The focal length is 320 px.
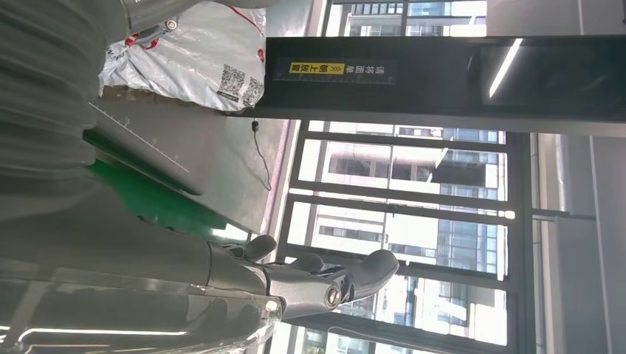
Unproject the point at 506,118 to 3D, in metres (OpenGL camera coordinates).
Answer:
(0.254, 0.083, -0.413)

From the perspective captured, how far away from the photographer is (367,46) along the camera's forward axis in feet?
1.599

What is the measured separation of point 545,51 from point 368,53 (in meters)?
0.240

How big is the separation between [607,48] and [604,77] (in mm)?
46

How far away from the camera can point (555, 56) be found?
0.426m

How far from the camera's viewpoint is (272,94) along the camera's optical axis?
49.2 cm

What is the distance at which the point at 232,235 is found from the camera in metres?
0.725

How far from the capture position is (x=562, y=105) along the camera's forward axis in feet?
1.329

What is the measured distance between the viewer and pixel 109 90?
1.022 feet

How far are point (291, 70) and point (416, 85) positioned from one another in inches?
7.57

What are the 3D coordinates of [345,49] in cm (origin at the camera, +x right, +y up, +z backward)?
(5.3, 20.7, -49.4)

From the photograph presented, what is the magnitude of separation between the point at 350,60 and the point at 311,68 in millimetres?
61

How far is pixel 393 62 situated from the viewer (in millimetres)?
470

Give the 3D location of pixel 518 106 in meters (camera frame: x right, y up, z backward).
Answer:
(0.271, 0.098, -0.414)

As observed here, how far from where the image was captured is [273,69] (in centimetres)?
50.7

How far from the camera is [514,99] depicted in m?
0.418

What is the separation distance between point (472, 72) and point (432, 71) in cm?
5.3
